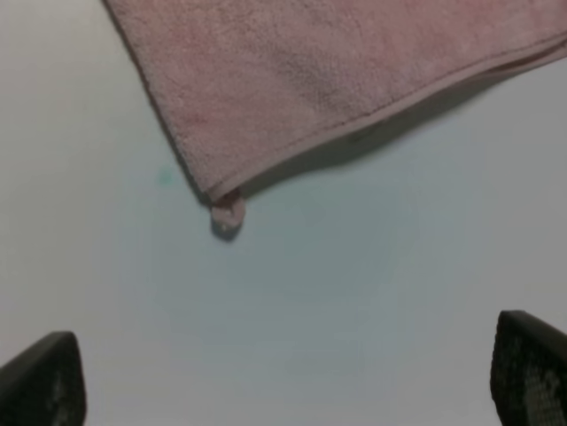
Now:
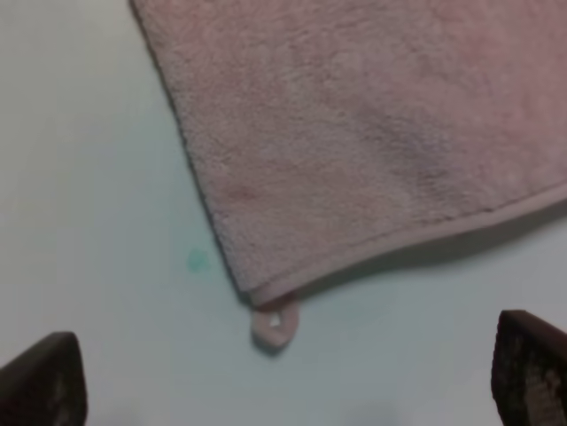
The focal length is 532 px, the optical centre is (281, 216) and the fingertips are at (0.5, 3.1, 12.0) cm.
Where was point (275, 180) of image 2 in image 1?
[218, 108]
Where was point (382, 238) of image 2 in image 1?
[298, 142]
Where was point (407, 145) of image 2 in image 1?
[309, 75]
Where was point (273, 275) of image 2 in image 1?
[224, 175]
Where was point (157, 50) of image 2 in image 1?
[120, 17]
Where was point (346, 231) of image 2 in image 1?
[273, 140]
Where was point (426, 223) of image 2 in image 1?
[327, 128]
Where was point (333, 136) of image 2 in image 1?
[256, 73]
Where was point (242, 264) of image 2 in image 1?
[201, 170]
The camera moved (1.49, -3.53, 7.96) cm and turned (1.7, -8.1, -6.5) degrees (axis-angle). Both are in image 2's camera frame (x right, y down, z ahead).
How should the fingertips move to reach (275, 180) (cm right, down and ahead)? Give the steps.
Same point in image 1: (218, 108)
Lens distortion: small
Without the rotation = (218, 108) rotated by (-1.7, 8.1, 6.5) degrees = (305, 123)
Shift in y = 123 - 180 = -57 px
Pixels from centre = 123 - 216 = -93 px
Depth = (focal length * move down - pixels from centre * move ahead) / shift = (532 * (-3.53) - (-93) * 7.96) / (-57) = (-1877.96 - (-740.28)) / (-57) = -1137.68 / (-57) = 20.0 cm
Right of the camera = (x - centre x) * depth / focal length = (275 - 281) * 20.0 / 532 = -0.2 cm
Down from the camera = (y - centre y) * depth / focal length = (180 - 216) * 20.0 / 532 = -1.4 cm
Offset = (right, down, depth) - fingertips = (-0.2, -1.4, 20.0) - (0.5, 3.1, 12.0) = (-0.7, -4.5, 8.0) cm
Between the fingers? no
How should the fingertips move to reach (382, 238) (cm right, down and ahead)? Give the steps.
Same point in image 1: (298, 142)
Lens distortion: small
Without the rotation = (298, 142) rotated by (-1.7, 8.1, 6.5) degrees = (381, 164)
Shift in y = 164 - 238 = -74 px
Pixels from centre = 164 - 216 = -52 px
Depth = (focal length * move down - pixels from centre * move ahead) / shift = (532 * (-3.53) - (-52) * 7.96) / (-74) = (-1877.96 - (-413.92)) / (-74) = -1464.04 / (-74) = 19.8 cm
Right of the camera = (x - centre x) * depth / focal length = (382 - 281) * 19.8 / 532 = 3.8 cm
Down from the camera = (y - centre y) * depth / focal length = (238 - 216) * 19.8 / 532 = 0.8 cm
Offset = (right, down, depth) - fingertips = (3.8, 0.8, 19.8) - (0.5, 3.1, 12.0) = (3.3, -2.3, 7.8) cm
Between the fingers? no
